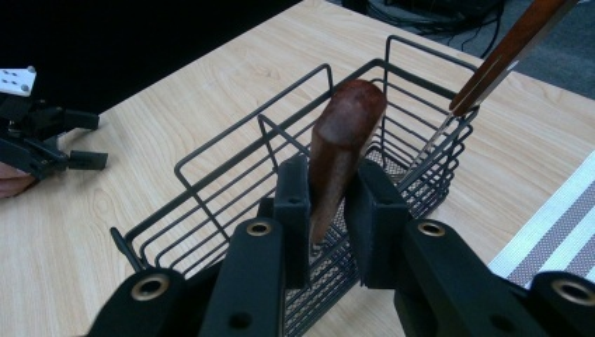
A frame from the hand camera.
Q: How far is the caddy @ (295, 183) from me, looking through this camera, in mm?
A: Roughly 85 mm
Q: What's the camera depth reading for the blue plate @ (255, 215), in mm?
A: I can't answer that: there isn't a blue plate in the photo.
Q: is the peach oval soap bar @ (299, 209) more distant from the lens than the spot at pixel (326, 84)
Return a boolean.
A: I can't answer that: there isn't a peach oval soap bar in the photo.
